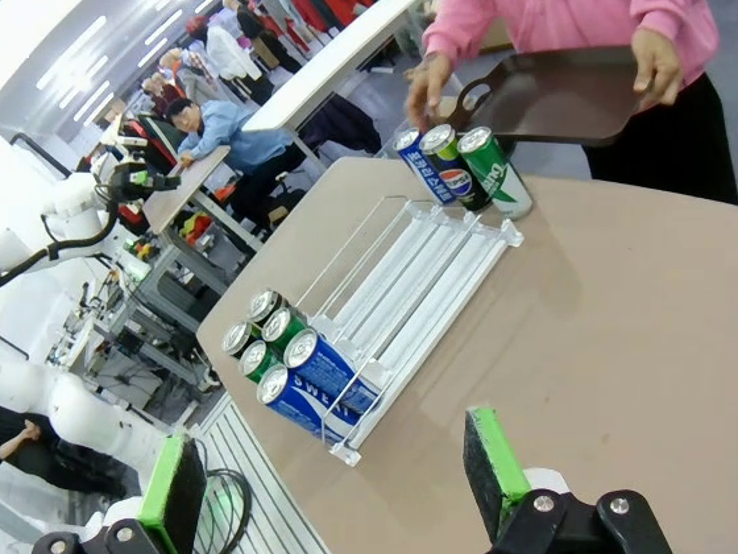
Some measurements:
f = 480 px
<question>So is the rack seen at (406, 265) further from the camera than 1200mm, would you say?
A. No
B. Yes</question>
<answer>A</answer>
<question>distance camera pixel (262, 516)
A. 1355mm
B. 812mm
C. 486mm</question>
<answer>B</answer>
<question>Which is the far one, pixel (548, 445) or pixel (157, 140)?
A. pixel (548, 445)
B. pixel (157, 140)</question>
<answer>B</answer>
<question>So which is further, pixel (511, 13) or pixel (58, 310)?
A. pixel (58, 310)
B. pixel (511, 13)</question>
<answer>A</answer>
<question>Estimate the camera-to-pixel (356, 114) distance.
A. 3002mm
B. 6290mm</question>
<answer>A</answer>
